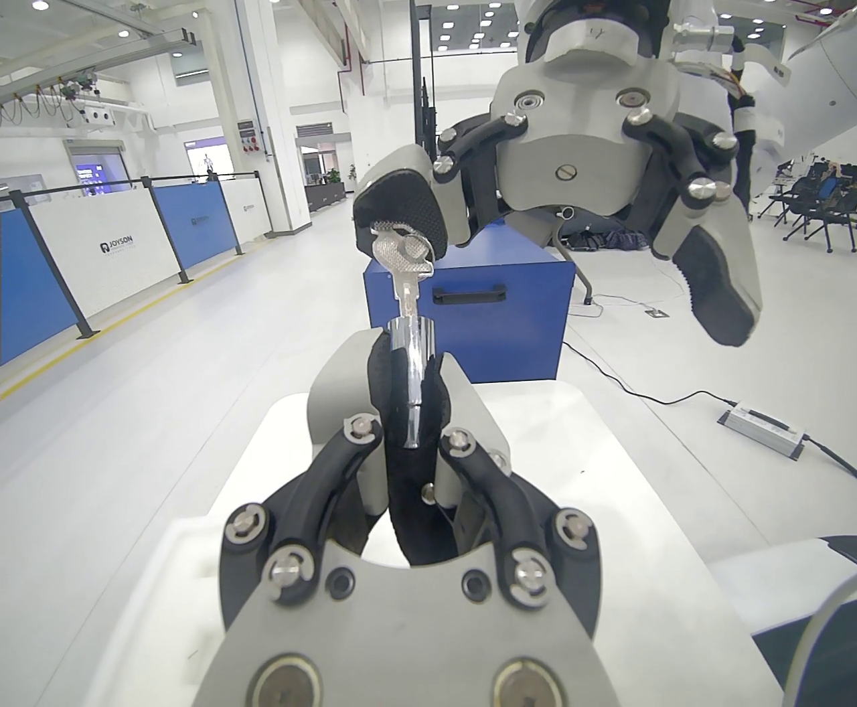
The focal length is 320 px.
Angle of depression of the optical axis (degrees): 28
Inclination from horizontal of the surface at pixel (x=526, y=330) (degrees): 87
